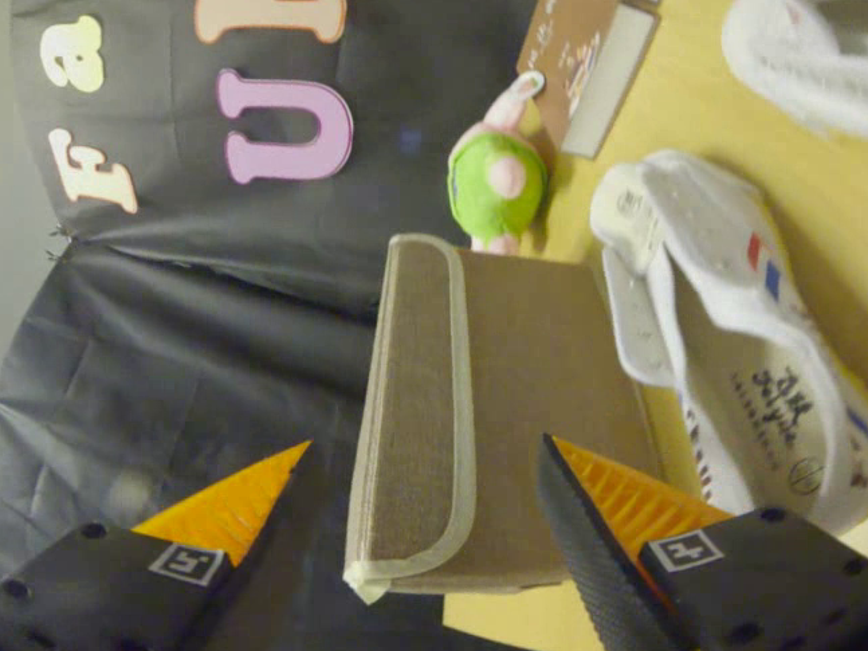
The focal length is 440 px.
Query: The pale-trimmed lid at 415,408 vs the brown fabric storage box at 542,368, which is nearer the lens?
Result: pale-trimmed lid
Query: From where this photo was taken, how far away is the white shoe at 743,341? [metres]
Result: 0.145
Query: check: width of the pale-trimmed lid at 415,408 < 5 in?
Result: yes
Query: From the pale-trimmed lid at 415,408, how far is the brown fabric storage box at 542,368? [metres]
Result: 0.084
